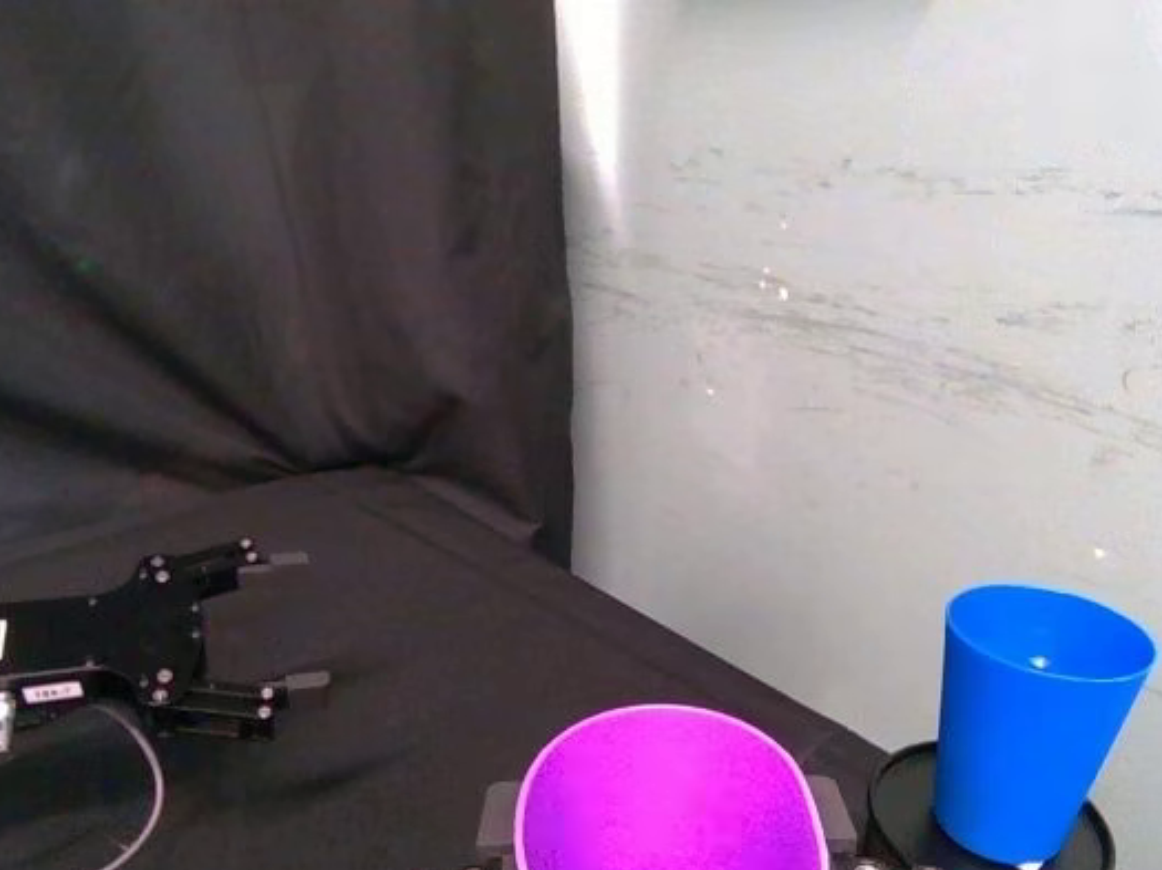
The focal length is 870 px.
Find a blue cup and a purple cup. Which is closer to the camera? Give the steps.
Blue cup: at (1014, 775), depth: about 28.0 cm
Purple cup: at (671, 846), depth: about 16.9 cm
Compare the depths: 16.9 < 28.0
Closer to the camera: purple cup
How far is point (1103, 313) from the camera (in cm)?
59.2
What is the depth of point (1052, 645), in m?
0.314
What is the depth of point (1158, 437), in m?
0.586
